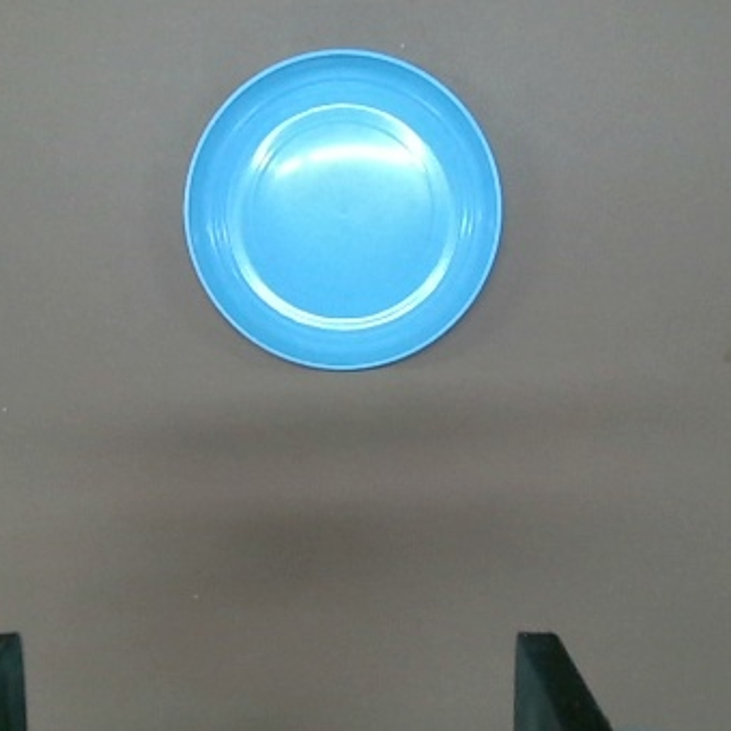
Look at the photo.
Tell me the sideways offset of the blue plate at [345, 181] relative to the end effector. A rough figure will do.
Right: 2 cm
Along the approach vector, what's the offset from the TCP to the blue plate at [345, 181]? A rough figure will do.
38 cm
